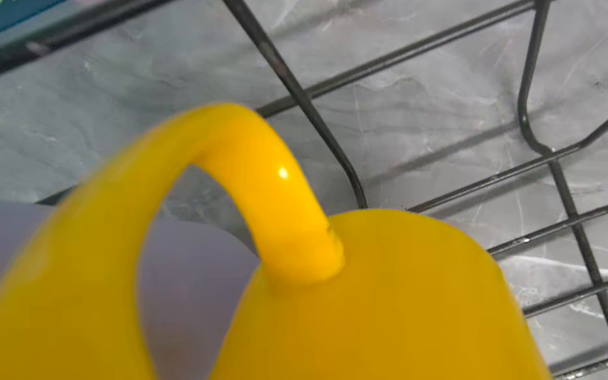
- Along the viewing direction, how far away is pixel x=582, y=157? Reply in plain English.
- Estimated at 6.9 in.
- How far away from the viewer does pixel x=333, y=4 sit? Reply in plain English.
- Approximately 9.0 in.
- How far is pixel x=6, y=142 from pixel x=45, y=10? Reply in plain English.
- 3.1 in
- which is nearer, pixel x=475, y=108 or pixel x=45, y=10
Reply in plain English.
- Should be pixel x=475, y=108.
- If I'm looking through this camera, how far away is pixel x=482, y=155? Reply in plain English.
- Roughly 7.5 in.
- distance camera pixel x=6, y=142
Reply in plain English.
- Pixel x=6, y=142 sits about 10.5 in away.
- In this photo, does pixel x=545, y=294 lie less than 10 in from the point the shot was taken from?
- Yes
- How far is pixel x=545, y=294 away from pixel x=482, y=155? Reply in plain English.
- It's about 2.5 in.
